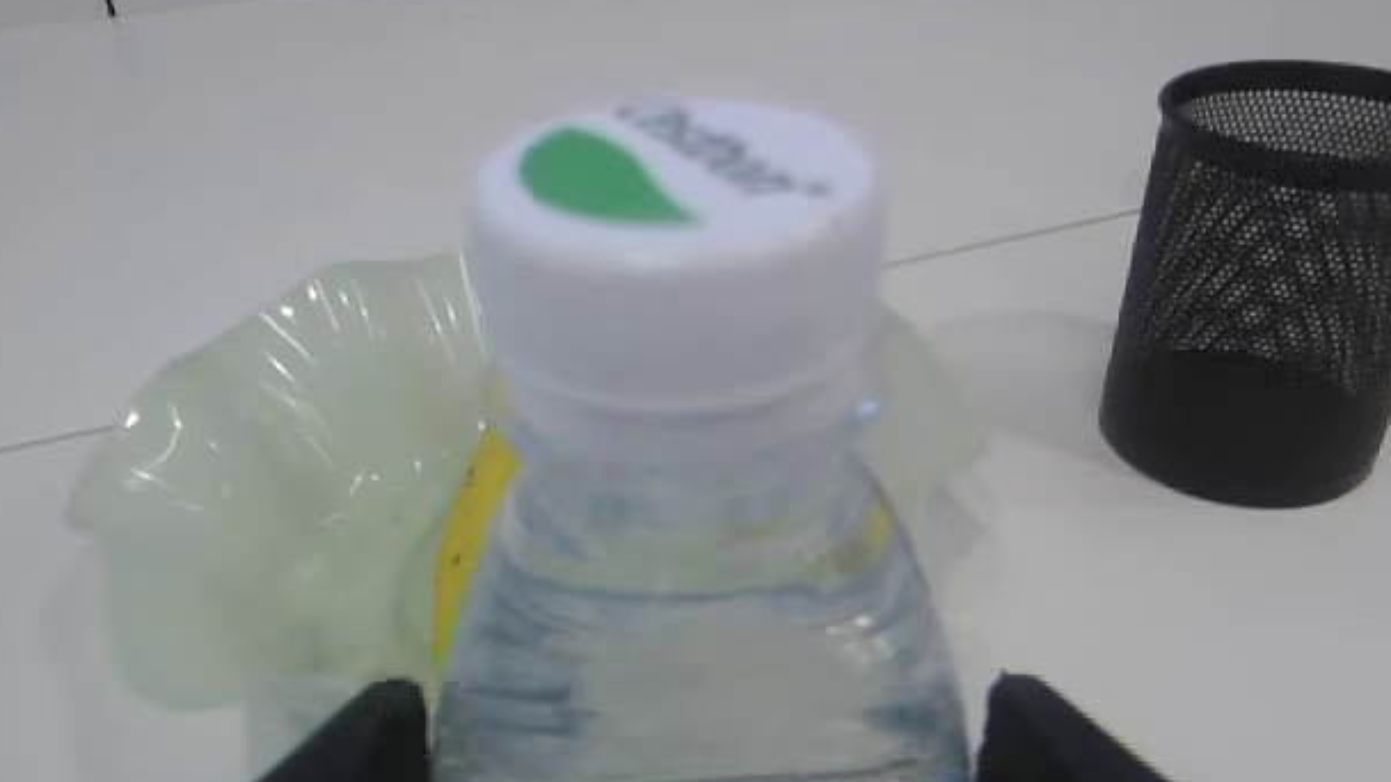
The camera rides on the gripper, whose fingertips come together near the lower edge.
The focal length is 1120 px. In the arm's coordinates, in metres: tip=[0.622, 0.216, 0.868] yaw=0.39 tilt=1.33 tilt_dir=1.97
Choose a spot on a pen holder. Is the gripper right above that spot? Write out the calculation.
Pen holder: at (1286, 291)
Where the gripper would land: (702, 756)
Offset right in the image ≈ 0.152 m
Offset up in the image ≈ 0.188 m
Image right, in the arm's axes = (cos(yaw), sin(yaw)) = (cos(0.39), sin(0.39)) = (0.925, 0.380)
Image up, in the arm's axes = (-sin(yaw), cos(yaw)) = (-0.380, 0.925)
Move = offset right * image right + offset up * image up = 0.152 * (0.925, 0.380) + 0.188 * (-0.380, 0.925) = (0.069, 0.232) m
New position = tip + move = (0.622, 0.216) + (0.069, 0.232) = (0.691, 0.448) m
Length of the move = sqrt(0.069^2 + 0.232^2) = 0.242 m
Lined up (within 0.02 m)? 0.242 >= 0.02, so no
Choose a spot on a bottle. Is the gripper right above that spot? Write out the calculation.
Bottle: at (682, 291)
Where the gripper would land: (702, 756)
Offset right in the image ≈ 0.000 m
Offset up in the image ≈ -0.012 m, after correcting for the viewing angle (in raw pixels, the point is above the landing spot)
Image right, in the arm's axes = (cos(yaw), sin(yaw)) = (cos(0.39), sin(0.39)) = (0.925, 0.380)
Image up, in the arm's axes = (-sin(yaw), cos(yaw)) = (-0.380, 0.925)
Move = offset right * image right + offset up * image up = 0.000 * (0.925, 0.380) + (-0.012) * (-0.380, 0.925) = (0.005, -0.011) m
New position = tip + move = (0.622, 0.216) + (0.005, -0.011) = (0.627, 0.205) m
Length of the move = sqrt(0.005^2 + (-0.011)^2) = 0.012 m
Lined up (within 0.02 m)? 0.012 < 0.02, so yes
